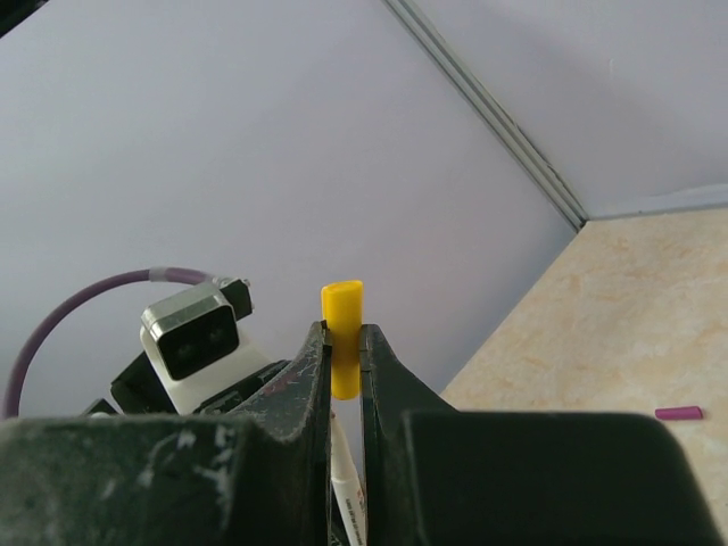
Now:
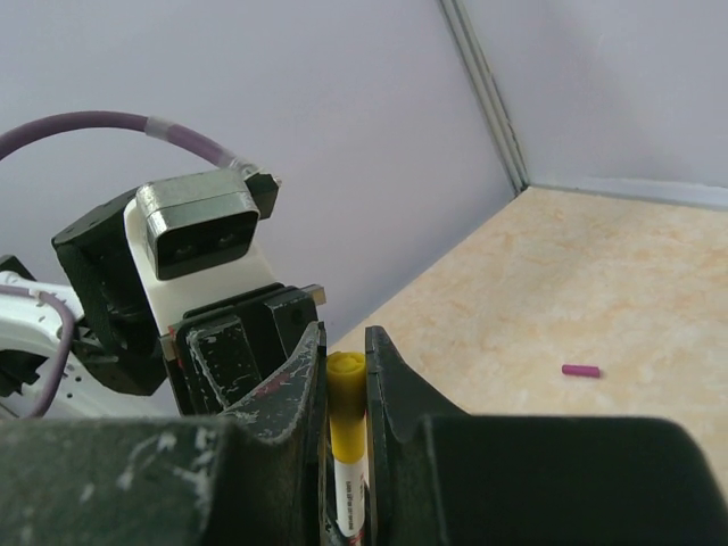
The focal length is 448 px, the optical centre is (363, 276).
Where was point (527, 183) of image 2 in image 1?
[585, 218]
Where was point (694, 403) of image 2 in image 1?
out of view
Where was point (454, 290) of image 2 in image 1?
[526, 345]
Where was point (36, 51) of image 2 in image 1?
[117, 211]
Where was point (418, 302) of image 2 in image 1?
[491, 364]
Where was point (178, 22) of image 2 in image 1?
[221, 158]
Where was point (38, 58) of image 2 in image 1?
[118, 216]
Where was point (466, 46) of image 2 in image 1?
[485, 106]
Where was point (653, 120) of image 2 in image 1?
[695, 124]
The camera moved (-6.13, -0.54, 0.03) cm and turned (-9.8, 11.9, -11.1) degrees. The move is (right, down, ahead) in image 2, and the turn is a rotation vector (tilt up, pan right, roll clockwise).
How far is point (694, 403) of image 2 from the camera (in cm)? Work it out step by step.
Same point in image 1: out of view, so can't triangulate
Depth by eye ≈ 43.6 cm
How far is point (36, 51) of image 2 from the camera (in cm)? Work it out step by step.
Same point in image 1: (117, 211)
Lens distortion: small
With the camera's turn undone = (117, 211) rotated by (9.8, -11.9, 11.1) degrees = (-10, 45)
Disparity in x = -10 - 36 = -46 px
Pixels from centre = -10 - 363 = -373 px
Depth = (focal length * move right - pixels from centre * move ahead) / disparity = (448 * (-6.13) - (-373) * 0.03) / (-46) = (-2746.24 - (-11.19)) / (-46) = -2735.05 / (-46) = 59.5 cm
